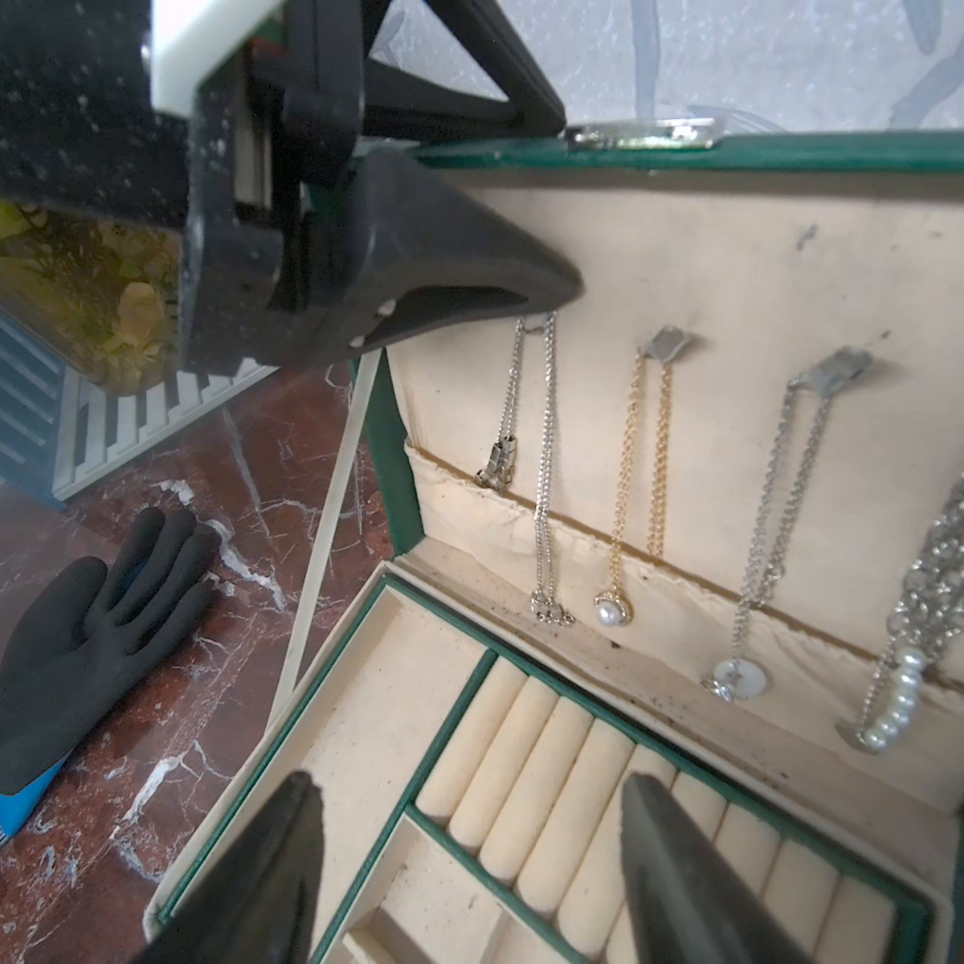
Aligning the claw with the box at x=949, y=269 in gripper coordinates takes 9.3 centimetres to the right and 7.6 centimetres up.
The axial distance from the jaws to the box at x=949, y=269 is 5.1 centimetres.
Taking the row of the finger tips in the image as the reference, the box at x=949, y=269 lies above it.
